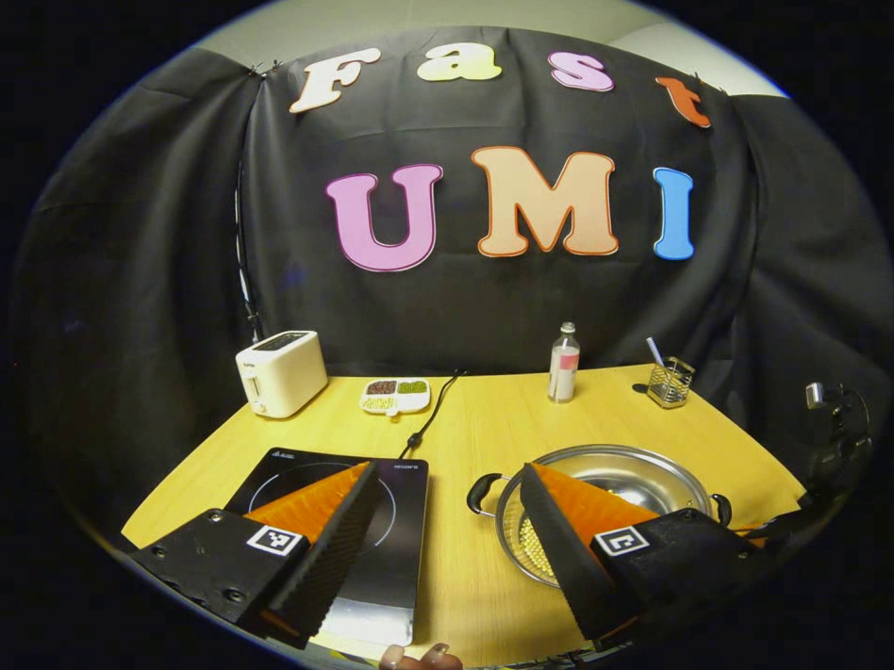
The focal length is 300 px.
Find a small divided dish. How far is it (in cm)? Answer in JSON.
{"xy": [395, 395], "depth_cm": 64.2}
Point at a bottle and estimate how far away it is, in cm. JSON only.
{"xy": [567, 351], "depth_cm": 58.5}
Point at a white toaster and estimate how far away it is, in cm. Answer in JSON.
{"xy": [282, 367], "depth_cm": 55.9}
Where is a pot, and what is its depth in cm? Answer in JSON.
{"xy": [625, 470], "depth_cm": 32.2}
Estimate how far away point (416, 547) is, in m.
0.241
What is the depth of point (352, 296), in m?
0.737
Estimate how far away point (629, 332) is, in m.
0.726
